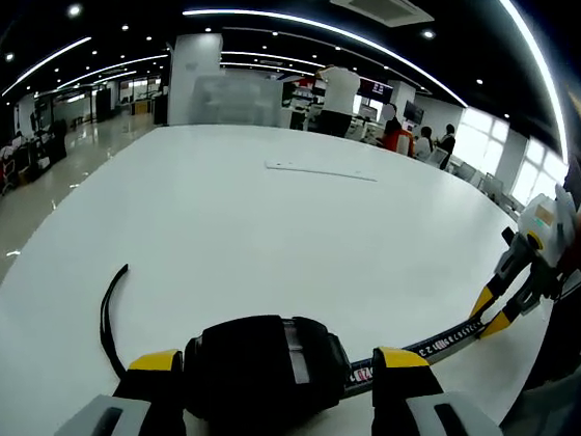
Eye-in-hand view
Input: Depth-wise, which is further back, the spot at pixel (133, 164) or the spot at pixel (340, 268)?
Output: the spot at pixel (133, 164)
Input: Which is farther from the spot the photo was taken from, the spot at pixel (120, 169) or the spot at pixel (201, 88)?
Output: the spot at pixel (201, 88)
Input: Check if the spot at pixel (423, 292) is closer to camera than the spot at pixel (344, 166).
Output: yes
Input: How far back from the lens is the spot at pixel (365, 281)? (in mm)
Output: 221 millimeters
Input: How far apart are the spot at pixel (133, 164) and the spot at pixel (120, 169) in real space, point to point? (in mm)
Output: 37 millimeters
